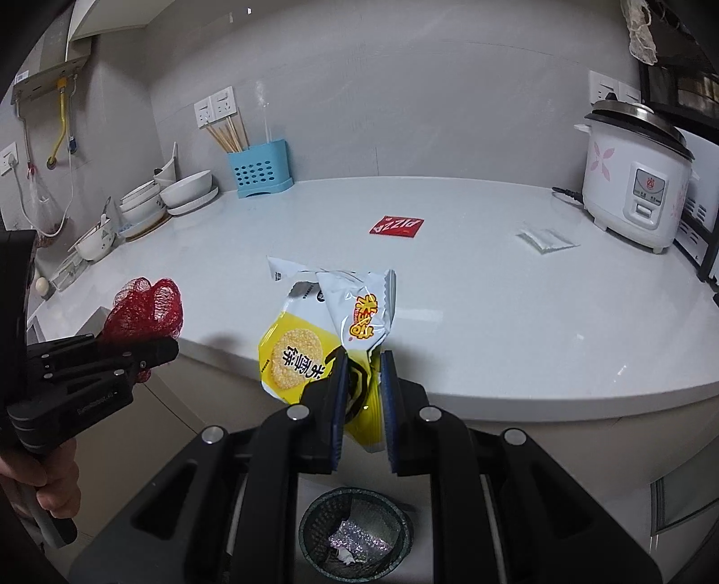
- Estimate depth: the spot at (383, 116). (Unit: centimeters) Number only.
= 53.4
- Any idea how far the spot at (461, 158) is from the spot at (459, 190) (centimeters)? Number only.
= 10.5
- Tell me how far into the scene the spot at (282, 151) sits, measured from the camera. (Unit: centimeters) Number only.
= 60.9
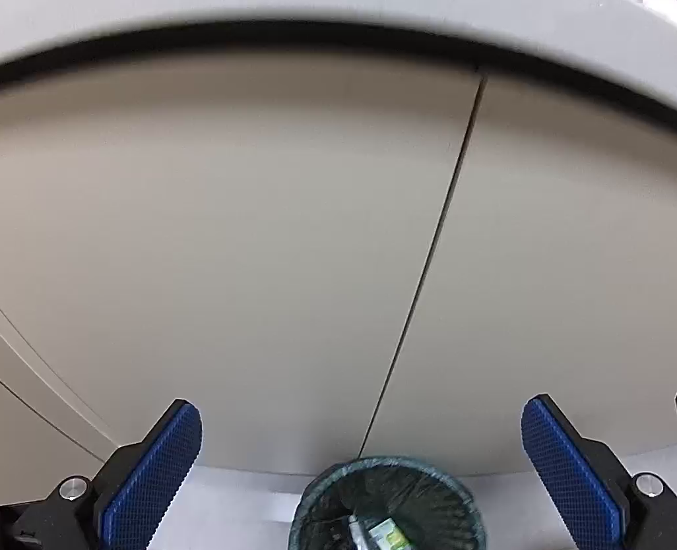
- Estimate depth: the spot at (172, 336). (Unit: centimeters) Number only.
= 31.3
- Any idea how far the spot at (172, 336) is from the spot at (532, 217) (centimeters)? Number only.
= 27.9
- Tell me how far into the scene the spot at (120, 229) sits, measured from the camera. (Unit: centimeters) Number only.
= 22.2
